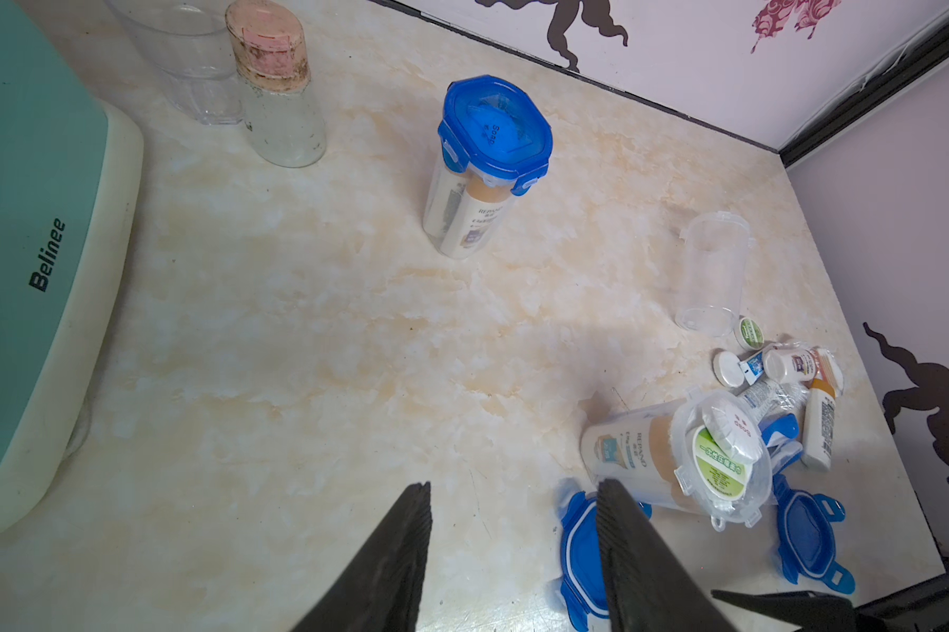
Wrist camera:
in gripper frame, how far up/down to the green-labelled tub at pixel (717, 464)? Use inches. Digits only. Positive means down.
+4.2
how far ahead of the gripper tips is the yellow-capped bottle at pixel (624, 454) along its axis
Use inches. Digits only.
5.7
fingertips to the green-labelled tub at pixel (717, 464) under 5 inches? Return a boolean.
false
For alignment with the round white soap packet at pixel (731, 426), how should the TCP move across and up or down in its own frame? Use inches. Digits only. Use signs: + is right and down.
(+5.9, +3.6)
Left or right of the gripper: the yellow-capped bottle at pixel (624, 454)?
right
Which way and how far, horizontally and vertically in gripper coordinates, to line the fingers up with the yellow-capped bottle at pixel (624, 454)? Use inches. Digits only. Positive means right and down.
(+3.7, +5.8)
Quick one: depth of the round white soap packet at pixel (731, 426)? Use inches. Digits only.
9.5
